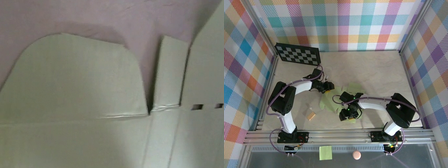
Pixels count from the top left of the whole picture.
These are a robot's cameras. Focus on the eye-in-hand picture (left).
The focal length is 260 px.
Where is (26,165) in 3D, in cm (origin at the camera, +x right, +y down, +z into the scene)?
(-3.7, 3.5, 10.7)

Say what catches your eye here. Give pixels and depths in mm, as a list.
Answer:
- paper box (68, 99): 117 mm

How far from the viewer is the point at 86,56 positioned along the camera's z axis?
119mm

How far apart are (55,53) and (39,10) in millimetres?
18

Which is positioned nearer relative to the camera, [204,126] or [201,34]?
[201,34]

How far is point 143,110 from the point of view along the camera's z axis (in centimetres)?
16.3

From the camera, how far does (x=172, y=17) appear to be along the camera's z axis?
16.5 cm

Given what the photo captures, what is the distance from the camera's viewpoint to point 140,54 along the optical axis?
149 millimetres

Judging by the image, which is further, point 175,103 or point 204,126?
point 204,126

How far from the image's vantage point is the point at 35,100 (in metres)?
0.104

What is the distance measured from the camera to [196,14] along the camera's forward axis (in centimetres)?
18.5

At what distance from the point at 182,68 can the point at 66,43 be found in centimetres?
10.4

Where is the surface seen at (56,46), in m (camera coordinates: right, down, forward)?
(-0.023, -0.015, 0.107)

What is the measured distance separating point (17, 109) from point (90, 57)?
0.139ft

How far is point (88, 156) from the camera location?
134 millimetres

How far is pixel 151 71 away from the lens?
16.1 cm

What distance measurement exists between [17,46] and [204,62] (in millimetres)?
157

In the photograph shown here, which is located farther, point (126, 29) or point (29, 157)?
point (126, 29)
